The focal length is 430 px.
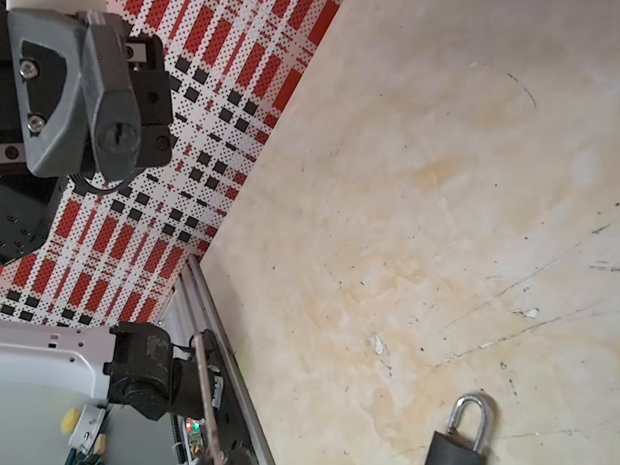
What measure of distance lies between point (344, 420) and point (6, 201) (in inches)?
12.36

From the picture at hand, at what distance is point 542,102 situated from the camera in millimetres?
357

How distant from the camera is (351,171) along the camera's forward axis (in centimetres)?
50.3

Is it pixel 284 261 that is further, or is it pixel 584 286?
pixel 284 261

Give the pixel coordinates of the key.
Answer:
(206, 396)

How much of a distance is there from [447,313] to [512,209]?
0.270ft

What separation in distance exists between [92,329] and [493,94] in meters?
0.445

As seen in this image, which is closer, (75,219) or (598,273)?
(598,273)

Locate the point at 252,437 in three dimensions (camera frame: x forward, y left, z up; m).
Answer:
(0.452, 0.064, -0.207)

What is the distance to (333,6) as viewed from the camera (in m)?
0.744

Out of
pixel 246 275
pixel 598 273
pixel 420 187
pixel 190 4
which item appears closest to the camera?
pixel 598 273

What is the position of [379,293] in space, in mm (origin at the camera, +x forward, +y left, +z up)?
(404, -57, -51)

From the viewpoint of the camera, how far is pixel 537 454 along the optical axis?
0.889 ft

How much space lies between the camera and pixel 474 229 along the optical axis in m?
0.358

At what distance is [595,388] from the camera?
0.871 ft

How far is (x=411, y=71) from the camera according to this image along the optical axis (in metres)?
0.485

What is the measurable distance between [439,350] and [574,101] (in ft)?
0.604

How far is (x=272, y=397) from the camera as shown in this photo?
0.456m
